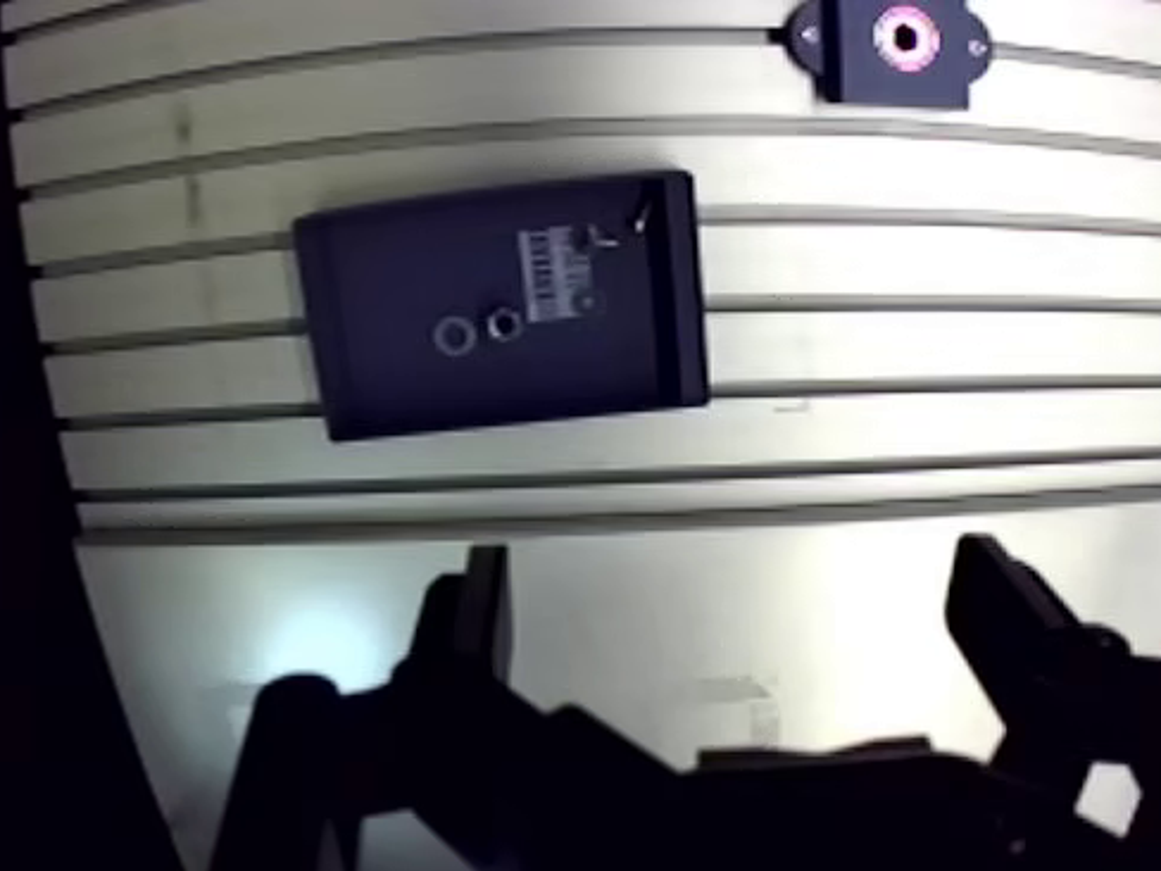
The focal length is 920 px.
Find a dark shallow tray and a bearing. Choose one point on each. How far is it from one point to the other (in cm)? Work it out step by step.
Dark shallow tray: pixel (381, 370), depth ≈ 50.6 cm
Bearing: pixel (457, 336), depth ≈ 49.8 cm
Gap across the image ≈ 4.8 cm
Depth gap = 50.6 − 49.8 = 0.8 cm
Total distance = √(gap across the image² + depth gap²) = √(4.8² + 0.8²) = 4.9 cm
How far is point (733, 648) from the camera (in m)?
0.565
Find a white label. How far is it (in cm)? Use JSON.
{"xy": [557, 258], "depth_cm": 48.3}
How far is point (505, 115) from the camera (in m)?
0.462
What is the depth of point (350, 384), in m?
0.505
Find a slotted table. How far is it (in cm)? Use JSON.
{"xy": [952, 381], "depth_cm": 51.6}
